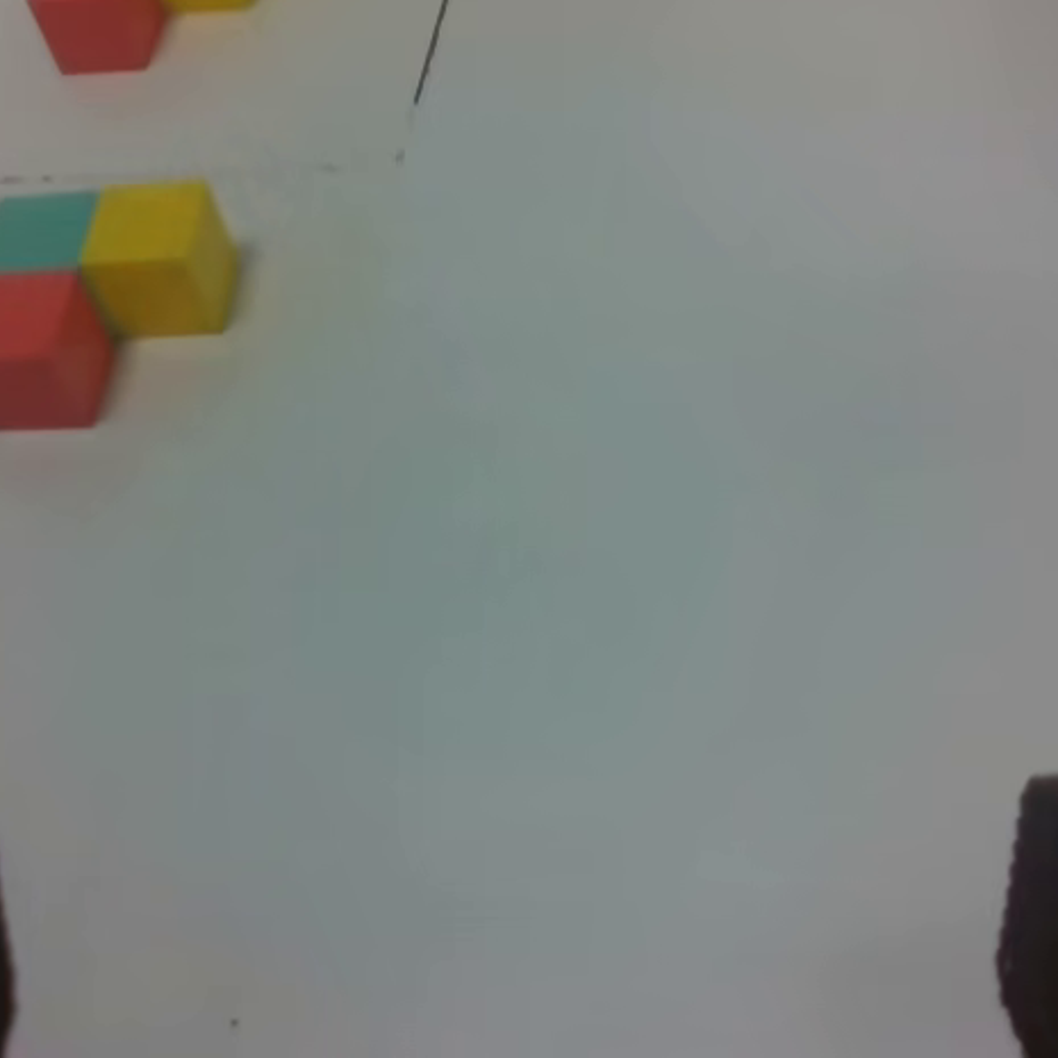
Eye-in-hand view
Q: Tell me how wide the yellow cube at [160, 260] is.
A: 5.9 centimeters
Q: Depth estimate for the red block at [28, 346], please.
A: 47.2 centimeters
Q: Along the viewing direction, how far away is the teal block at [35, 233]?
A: 50.5 centimeters
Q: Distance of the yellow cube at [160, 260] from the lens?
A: 48.8 centimeters
